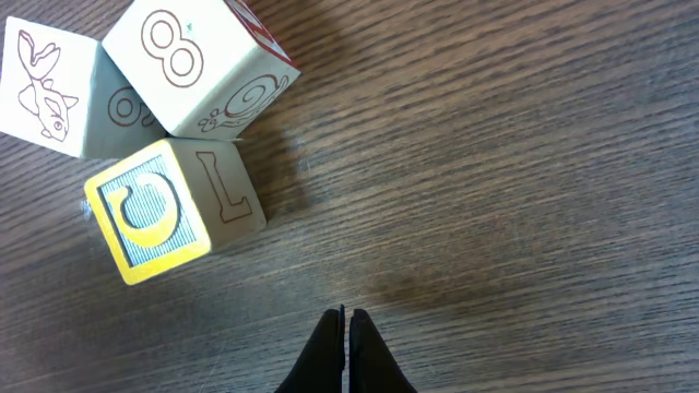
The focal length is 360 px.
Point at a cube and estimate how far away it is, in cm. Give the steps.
Position in the image: (173, 198)
Endpoints: (150, 146), (198, 257)
Apparent size = √((198 - 150)² + (257 - 146)²) = 121 px
Physical size ≈ 2.9 cm
Distance = focal length × physical size / apparent size = 360 × 2.9 / 121 = 8.6 cm
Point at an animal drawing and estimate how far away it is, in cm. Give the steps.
Position in the image: (47, 104)
Endpoints: (48, 44), (48, 138)
Apparent size = 138 - 44 = 94 px
Physical size ≈ 2.3 cm
Distance = focal length × physical size / apparent size = 360 × 2.3 / 94 = 8.8 cm
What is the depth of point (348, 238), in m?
0.107
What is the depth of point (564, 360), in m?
0.097
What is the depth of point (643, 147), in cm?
8.7
